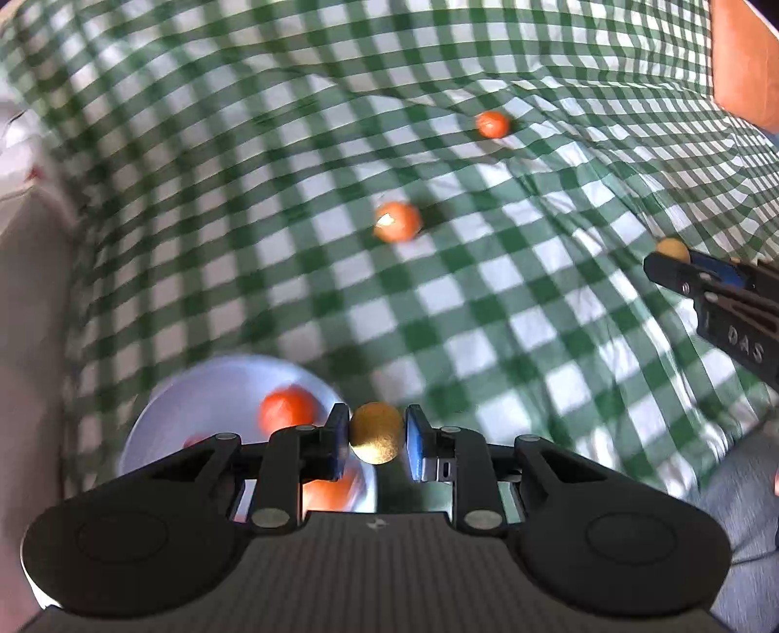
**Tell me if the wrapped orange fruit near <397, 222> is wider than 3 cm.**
yes

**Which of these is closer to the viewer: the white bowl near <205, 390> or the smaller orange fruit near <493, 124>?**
the white bowl

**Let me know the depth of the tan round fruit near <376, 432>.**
128 mm

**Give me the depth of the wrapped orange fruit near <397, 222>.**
307 mm

